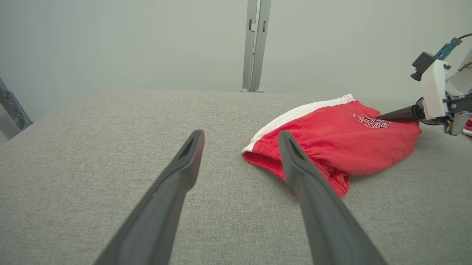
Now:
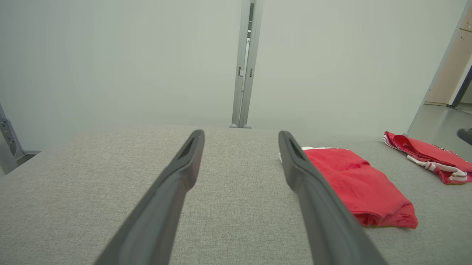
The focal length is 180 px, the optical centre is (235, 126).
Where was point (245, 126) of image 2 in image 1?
[257, 90]
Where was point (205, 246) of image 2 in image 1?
[210, 238]
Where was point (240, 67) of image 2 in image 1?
[251, 20]
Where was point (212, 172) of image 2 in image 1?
[219, 145]
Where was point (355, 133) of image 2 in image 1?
[381, 97]
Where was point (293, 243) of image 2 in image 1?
hidden
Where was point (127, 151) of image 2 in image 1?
[120, 120]
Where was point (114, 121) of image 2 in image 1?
[117, 88]
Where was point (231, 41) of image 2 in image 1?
out of view
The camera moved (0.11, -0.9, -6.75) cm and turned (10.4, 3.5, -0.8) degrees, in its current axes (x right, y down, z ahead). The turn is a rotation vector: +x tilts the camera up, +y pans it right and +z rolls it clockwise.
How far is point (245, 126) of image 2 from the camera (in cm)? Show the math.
Same point in image 1: (257, 90)
Lens distortion: small
Without the rotation = (257, 90) rotated by (-10.4, -3.5, 0.8) degrees = (246, 123)
Disparity in y = 123 − 126 = -3 px, too small to triangulate
Estimated depth ≈ 88.1 cm
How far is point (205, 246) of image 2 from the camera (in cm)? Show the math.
Same point in image 1: (210, 238)
Lens distortion: small
Without the rotation = (210, 238) rotated by (-10.4, -3.5, 0.8) degrees = (192, 291)
Disparity in y = 291 − 246 = 45 px
Pixels from centre = 291 − 126 = 165 px
Depth = (focal length × move down − pixels from centre × move ahead) ÷ disparity = (180 × (-0.9) − 165 × (-6.75)) ÷ 45 = (-162 − (-1113.75)) ÷ 45 = 951.75 ÷ 45 = 21.1 cm
